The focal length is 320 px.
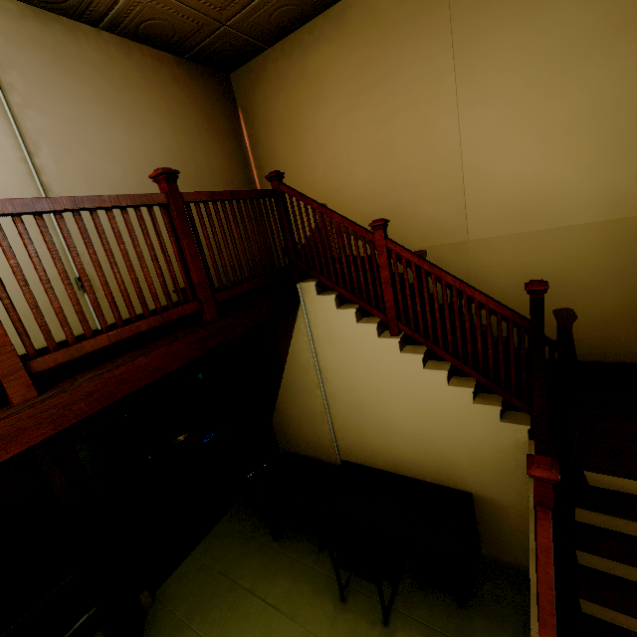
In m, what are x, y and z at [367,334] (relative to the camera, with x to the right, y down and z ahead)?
(0.47, 0.16, 3.06)

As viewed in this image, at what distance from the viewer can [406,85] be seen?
3.47 meters

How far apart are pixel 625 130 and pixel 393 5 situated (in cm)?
254

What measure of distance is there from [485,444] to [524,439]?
1.03ft

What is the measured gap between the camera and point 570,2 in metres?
2.67

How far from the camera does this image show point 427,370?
113 inches

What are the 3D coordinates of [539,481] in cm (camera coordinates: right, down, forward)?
(116, 85, 167)

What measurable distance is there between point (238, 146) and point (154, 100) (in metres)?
1.24

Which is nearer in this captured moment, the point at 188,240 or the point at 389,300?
the point at 188,240

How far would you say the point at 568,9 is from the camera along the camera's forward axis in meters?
2.69

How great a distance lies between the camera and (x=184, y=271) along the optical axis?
2.28 metres

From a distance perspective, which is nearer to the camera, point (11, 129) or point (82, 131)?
point (11, 129)

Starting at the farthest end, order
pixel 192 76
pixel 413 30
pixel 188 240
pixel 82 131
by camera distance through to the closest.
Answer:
pixel 192 76 > pixel 413 30 > pixel 82 131 > pixel 188 240

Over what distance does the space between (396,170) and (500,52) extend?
4.42 feet

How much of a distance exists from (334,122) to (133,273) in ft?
10.7

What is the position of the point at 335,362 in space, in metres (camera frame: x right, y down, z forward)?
(0.19, 0.47, 3.38)

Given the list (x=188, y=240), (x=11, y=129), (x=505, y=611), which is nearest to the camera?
(x=188, y=240)

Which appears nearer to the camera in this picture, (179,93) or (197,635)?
(197,635)

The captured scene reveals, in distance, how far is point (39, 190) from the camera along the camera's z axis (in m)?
2.75

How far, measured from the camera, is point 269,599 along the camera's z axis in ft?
10.8

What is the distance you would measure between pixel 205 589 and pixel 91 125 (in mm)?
4976

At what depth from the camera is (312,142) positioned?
4254 millimetres

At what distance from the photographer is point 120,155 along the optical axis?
130 inches
